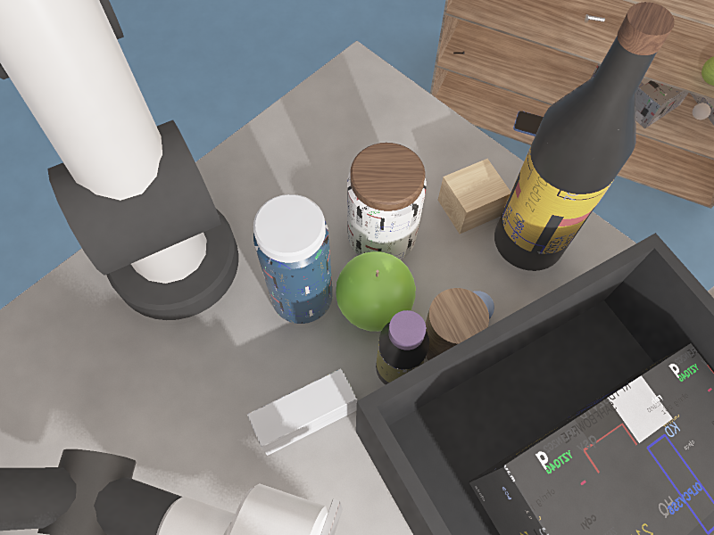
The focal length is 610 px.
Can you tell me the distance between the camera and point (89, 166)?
457mm

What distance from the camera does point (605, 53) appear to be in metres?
1.50

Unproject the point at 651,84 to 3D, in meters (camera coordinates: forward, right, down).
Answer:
(1.577, 0.756, -0.470)

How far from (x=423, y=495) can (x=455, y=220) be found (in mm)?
316

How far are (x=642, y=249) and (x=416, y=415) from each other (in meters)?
0.25

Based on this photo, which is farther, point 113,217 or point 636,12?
point 113,217

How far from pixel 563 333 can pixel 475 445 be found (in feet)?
0.48

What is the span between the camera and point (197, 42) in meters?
2.00

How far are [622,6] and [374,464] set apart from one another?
4.836 ft

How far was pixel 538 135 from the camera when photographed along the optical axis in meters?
0.51

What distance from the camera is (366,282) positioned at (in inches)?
22.34

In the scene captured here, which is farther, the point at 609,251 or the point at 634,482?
the point at 609,251

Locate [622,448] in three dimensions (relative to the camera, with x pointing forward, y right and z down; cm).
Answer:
(45.1, 19.5, 13.3)

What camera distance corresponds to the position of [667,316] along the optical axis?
557mm

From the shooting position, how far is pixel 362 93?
0.76 meters

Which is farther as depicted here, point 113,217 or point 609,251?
point 609,251

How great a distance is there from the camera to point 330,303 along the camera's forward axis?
2.052 feet

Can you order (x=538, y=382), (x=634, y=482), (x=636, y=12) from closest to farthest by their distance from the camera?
(x=636, y=12) → (x=634, y=482) → (x=538, y=382)

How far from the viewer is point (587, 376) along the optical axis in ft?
1.97

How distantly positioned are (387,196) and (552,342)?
0.23 metres

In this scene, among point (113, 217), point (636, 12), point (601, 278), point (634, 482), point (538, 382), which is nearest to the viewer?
point (636, 12)

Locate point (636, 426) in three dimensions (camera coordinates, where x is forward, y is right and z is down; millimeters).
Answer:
(464, 211, 120)

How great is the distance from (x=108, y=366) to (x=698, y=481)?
522 mm
